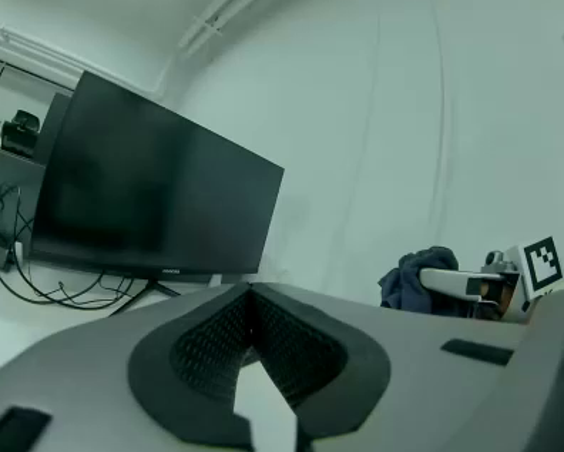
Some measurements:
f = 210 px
1. Find the real distance, not the image one, between the monitor seen at x=153, y=194 and the surface at x=208, y=96. I need it in cm. Reply in plain English.
The surface at x=208, y=96 lies at a distance from the monitor seen at x=153, y=194 of about 219.4 centimetres.
2. distance from camera to the monitor seen at x=153, y=194? I need it in cm. Reply in plain English.
The depth of the monitor seen at x=153, y=194 is 39.7 centimetres.
3. The surface at x=312, y=147 is how far from the camera? I need it in cm. Reply in plain English.
The depth of the surface at x=312, y=147 is 97.1 centimetres.
4. If I'm looking through this camera, how far away is the surface at x=208, y=96? I need it in cm. Reply in plain English.
From where the picture was taken, the surface at x=208, y=96 is about 201.5 centimetres away.
5. How far back from the lens is the surface at x=200, y=46? I need it in cm. Reply in plain English.
The image puts the surface at x=200, y=46 at a depth of 207.1 centimetres.
6. How much distance separates the camera from the surface at x=304, y=70? I need it in cm. Reply in plain English.
In this image, the depth of the surface at x=304, y=70 is roughly 110.0 centimetres.
7. ok so the surface at x=187, y=19 and the surface at x=324, y=119, which one is further away from the camera in this shot
Reply in plain English.
As for the surface at x=187, y=19 and the surface at x=324, y=119, the farther away is the surface at x=187, y=19.
